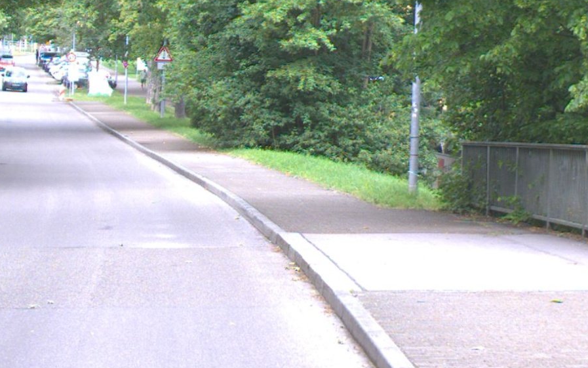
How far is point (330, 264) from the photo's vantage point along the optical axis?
1980 cm

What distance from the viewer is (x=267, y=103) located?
6183cm

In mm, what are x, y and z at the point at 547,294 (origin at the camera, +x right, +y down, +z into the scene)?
(1870, 812, 16635)

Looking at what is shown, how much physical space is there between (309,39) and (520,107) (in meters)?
28.6

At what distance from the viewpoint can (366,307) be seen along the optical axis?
15.7 metres

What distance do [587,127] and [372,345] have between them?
439 inches

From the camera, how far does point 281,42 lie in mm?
60438

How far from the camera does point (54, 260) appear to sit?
22.3 meters

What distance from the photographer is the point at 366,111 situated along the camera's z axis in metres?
61.2

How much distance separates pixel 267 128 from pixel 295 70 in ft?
8.22

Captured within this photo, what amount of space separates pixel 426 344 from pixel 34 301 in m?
4.87

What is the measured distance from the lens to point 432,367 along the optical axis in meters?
12.1

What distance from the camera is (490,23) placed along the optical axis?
84.4 feet

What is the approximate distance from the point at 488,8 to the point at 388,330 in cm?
1189

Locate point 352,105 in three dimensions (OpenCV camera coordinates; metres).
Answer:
(1.60, -2.12, 61.44)

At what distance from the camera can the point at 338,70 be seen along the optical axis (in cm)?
6032

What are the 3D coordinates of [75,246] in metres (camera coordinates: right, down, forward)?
(-2.36, 0.67, 24.30)
